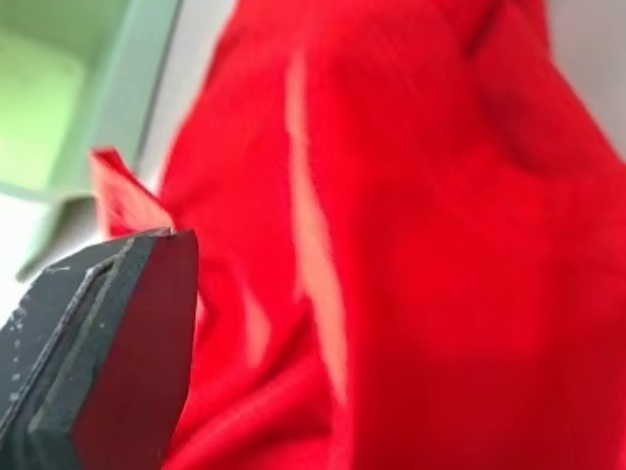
### Does the point at (69, 260) appear closer to the camera than the point at (234, 117) in this picture?
yes

### Relative to the point at (63, 467), how far back does the point at (408, 148) sit, in centimeters?
5.4 centimetres

### I'm trying to figure out if the point at (579, 135) or the point at (104, 306) is closer to the camera. Which?
the point at (104, 306)

### What depth does the camera see the point at (419, 204) at, in centimeters?
10.7 centimetres

